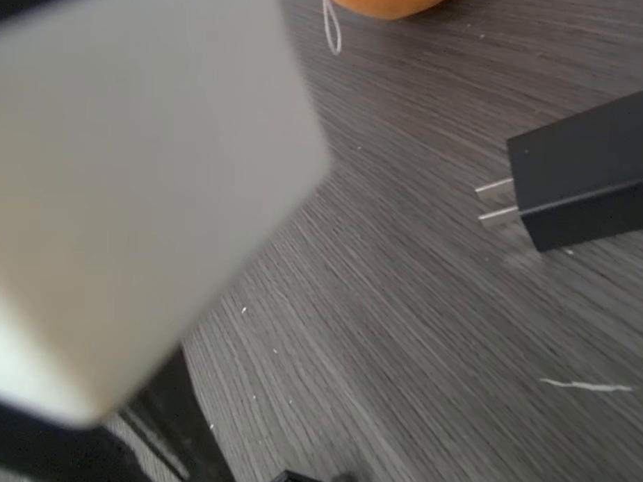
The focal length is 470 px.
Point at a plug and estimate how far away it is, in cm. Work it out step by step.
Location: (610, 168)
Endpoints: (567, 118), (607, 236)
Size in the image = √((607 − 567)² + (236 − 118)²) = 125 px
Real size ≈ 4.0 cm
Depth = focal length × real size ÷ size in the image = 470 × 4.0 ÷ 125 = 15.0 cm
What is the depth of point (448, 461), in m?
0.155
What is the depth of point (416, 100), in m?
0.257
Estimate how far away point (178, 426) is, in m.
0.105
